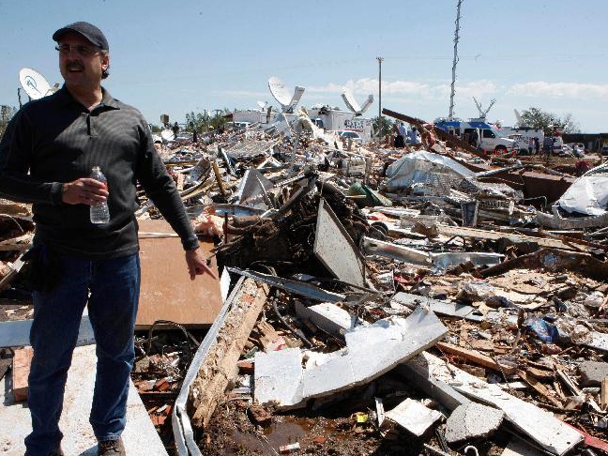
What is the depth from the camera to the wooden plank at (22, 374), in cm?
286.1
